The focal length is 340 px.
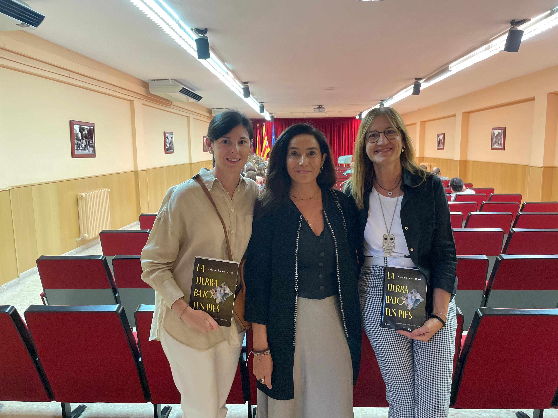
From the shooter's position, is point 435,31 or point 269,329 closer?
point 269,329

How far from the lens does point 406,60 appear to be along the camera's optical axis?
256 inches

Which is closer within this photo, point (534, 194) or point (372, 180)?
point (372, 180)

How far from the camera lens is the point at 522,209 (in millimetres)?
4672

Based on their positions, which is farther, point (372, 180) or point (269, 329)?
point (372, 180)

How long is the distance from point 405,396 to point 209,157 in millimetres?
15501

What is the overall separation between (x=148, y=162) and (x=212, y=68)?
154 inches

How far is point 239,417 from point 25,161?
4882mm

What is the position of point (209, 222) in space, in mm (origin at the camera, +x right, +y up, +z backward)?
(-259, -51, -1276)

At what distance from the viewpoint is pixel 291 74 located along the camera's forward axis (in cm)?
771

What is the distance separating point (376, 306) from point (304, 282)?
0.31 m

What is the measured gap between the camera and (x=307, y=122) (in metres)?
1.46

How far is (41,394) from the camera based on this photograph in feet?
5.18

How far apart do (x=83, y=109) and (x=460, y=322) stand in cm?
687

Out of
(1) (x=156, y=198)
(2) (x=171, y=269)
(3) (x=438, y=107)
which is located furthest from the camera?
(3) (x=438, y=107)

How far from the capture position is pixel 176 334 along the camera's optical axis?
127 cm

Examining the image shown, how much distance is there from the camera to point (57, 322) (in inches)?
53.7

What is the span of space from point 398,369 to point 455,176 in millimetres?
12799

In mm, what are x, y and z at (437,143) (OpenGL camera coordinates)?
(6562, 2699, -14188)

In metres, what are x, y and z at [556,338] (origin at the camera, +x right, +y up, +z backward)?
(1.06, -0.50, -1.31)

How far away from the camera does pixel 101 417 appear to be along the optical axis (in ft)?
5.95

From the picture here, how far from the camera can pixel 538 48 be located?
5844mm

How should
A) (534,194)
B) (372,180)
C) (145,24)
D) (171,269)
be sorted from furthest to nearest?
(534,194) > (145,24) > (372,180) > (171,269)
